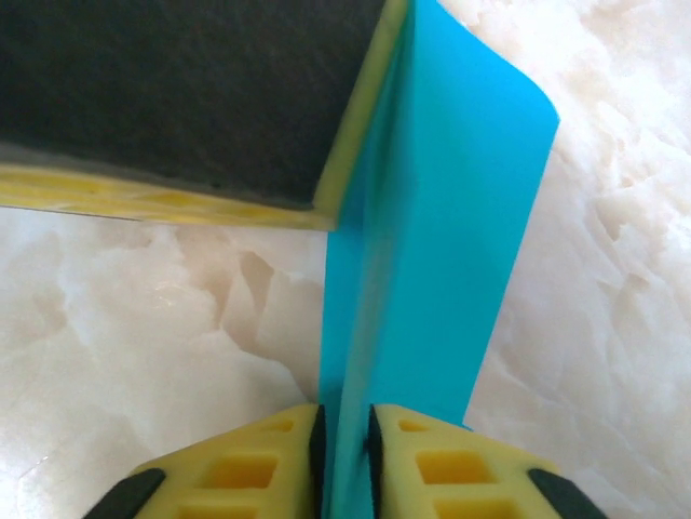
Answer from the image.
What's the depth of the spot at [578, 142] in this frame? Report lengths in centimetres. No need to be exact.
The spot at [578, 142] has a depth from the camera of 15 centimetres.
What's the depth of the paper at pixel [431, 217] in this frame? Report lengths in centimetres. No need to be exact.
The paper at pixel [431, 217] has a depth from the camera of 12 centimetres.
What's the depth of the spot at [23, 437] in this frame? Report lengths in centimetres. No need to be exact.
The spot at [23, 437] has a depth from the camera of 9 centimetres.
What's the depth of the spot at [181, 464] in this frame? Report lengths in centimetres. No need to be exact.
The spot at [181, 464] has a depth from the camera of 7 centimetres.
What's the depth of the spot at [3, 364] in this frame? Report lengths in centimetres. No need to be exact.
The spot at [3, 364] has a depth from the camera of 9 centimetres.
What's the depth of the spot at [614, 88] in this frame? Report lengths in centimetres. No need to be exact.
The spot at [614, 88] has a depth from the camera of 16 centimetres.
